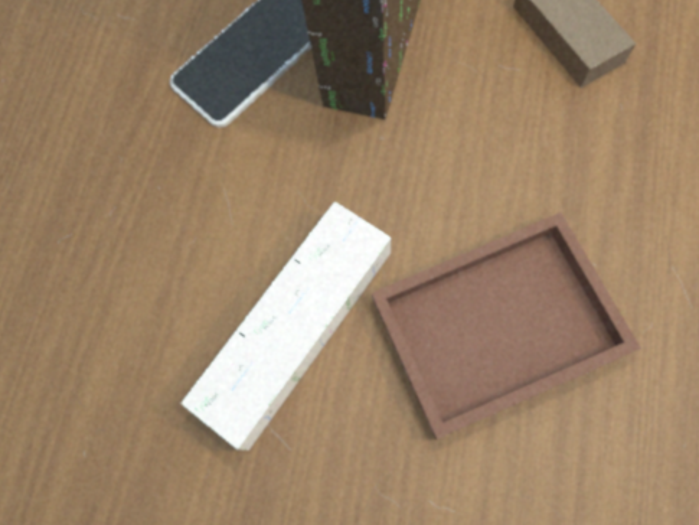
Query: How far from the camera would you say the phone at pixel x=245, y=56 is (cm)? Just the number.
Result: 55.3
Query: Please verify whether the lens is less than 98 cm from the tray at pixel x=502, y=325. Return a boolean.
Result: True
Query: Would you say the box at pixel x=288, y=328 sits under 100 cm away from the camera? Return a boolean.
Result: True
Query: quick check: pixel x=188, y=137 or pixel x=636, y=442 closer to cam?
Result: pixel x=636, y=442
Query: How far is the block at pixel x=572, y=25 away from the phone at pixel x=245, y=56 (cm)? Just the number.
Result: 27.1
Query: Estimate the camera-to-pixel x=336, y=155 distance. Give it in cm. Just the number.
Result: 52.9
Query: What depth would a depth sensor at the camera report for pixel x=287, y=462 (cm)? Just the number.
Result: 46.3
